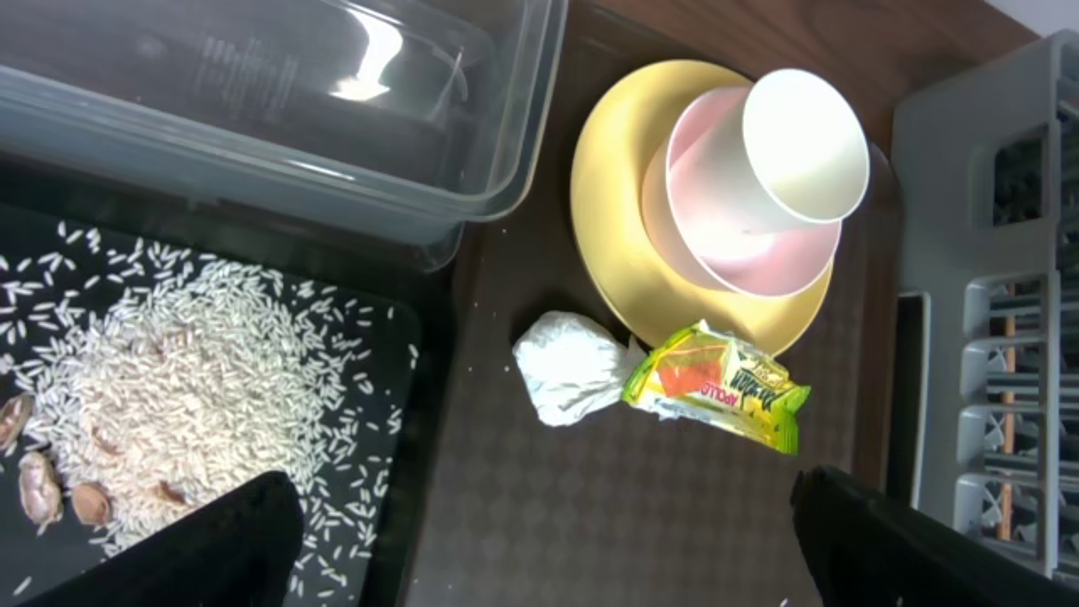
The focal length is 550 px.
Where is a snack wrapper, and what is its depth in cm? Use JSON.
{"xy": [710, 380], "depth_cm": 29.2}
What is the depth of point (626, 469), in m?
0.30
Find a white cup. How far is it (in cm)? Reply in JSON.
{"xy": [769, 174], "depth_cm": 26.5}
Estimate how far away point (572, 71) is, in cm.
32.0
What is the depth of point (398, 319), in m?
0.27
